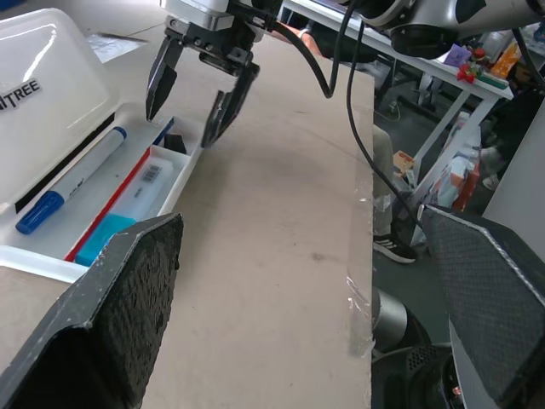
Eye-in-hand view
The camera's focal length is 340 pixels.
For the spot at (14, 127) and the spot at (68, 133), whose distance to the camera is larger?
spot at (68, 133)
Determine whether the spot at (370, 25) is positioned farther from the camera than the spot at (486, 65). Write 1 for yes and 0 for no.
0
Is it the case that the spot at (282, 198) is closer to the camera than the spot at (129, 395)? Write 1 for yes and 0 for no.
0
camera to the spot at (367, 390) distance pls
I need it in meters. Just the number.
0.199
